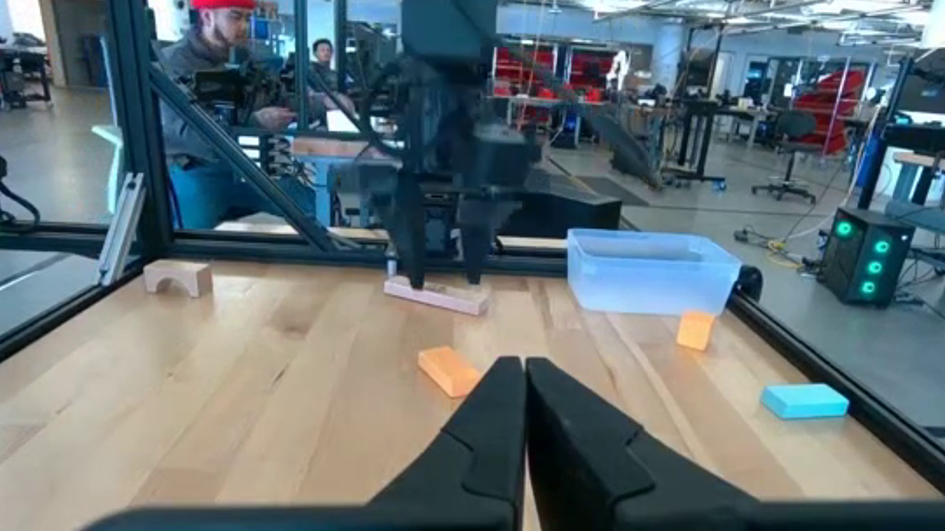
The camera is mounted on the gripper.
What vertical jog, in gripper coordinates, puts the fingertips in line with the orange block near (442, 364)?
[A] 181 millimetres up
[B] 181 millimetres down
B
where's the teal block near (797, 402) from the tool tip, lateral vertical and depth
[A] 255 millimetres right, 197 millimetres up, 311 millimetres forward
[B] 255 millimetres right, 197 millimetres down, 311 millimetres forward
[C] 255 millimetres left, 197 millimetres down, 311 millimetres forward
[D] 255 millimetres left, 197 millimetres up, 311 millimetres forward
B
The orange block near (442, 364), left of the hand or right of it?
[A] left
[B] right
A
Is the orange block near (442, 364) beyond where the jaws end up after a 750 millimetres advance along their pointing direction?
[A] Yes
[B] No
B
